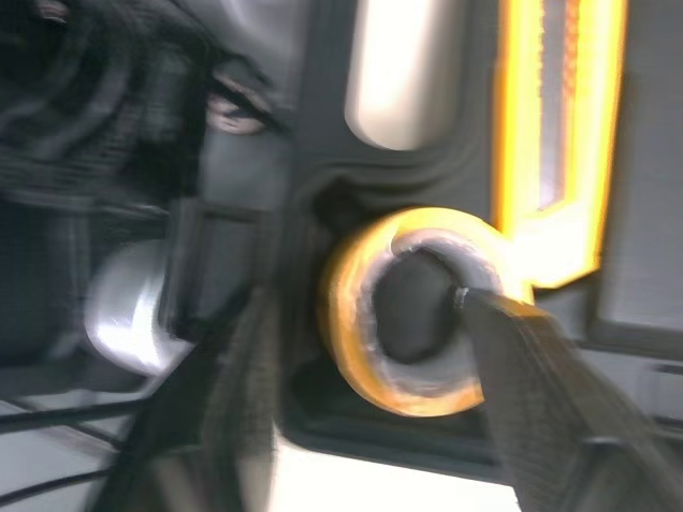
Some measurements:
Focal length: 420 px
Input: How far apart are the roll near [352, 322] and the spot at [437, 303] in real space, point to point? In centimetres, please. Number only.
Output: 2.6
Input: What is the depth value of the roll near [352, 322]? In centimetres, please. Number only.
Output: 9.6
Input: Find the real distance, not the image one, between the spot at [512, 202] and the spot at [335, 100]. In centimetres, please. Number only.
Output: 5.5
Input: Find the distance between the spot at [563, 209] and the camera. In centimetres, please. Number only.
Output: 10.7
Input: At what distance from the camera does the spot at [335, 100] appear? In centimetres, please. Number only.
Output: 11.6
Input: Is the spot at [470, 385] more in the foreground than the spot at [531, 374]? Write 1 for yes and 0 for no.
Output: 0
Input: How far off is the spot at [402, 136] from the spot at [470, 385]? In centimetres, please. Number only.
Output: 6.8
